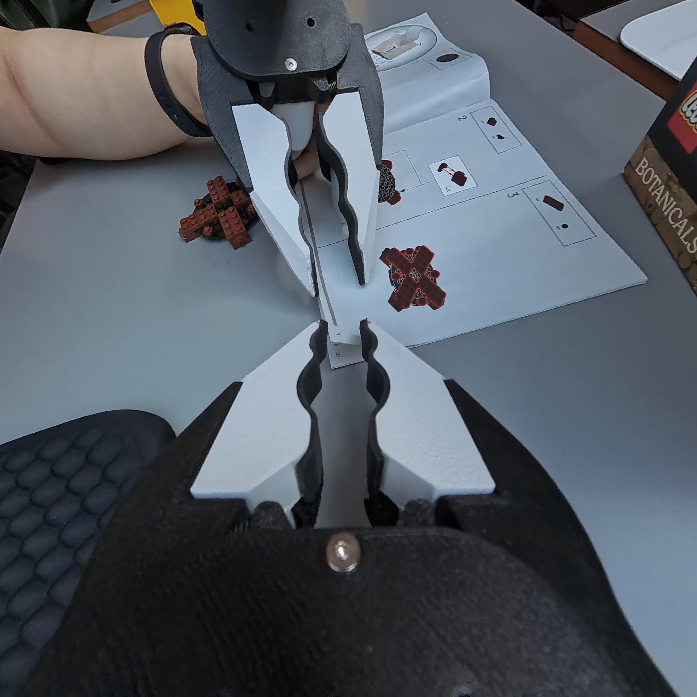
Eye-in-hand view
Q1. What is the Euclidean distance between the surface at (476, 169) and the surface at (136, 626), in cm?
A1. The distance is about 27 cm.

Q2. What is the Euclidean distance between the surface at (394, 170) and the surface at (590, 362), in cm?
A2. The distance is about 19 cm.

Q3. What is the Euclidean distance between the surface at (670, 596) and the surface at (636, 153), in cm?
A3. The distance is about 22 cm.

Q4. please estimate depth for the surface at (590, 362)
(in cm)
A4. Somewhere near 15 cm.

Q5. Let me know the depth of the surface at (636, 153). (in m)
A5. Looks like 0.17 m.

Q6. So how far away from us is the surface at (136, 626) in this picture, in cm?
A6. 4 cm, roughly.

